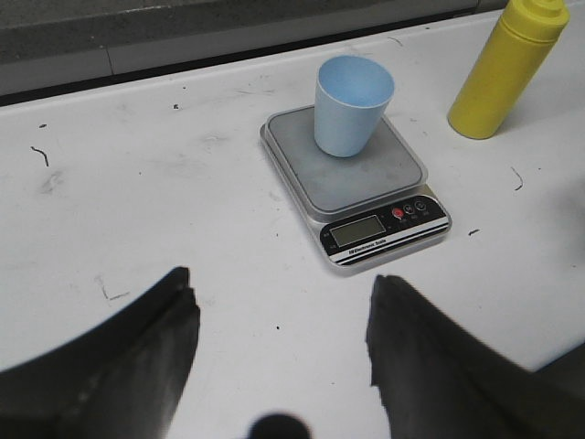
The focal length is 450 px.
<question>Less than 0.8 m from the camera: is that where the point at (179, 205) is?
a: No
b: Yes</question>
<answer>b: Yes</answer>
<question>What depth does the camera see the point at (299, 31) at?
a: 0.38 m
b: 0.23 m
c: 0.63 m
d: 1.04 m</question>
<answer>c: 0.63 m</answer>
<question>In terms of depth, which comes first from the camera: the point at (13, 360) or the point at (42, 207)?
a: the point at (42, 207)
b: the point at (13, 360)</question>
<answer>b: the point at (13, 360)</answer>
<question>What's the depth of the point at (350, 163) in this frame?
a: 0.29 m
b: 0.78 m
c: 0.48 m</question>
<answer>c: 0.48 m</answer>
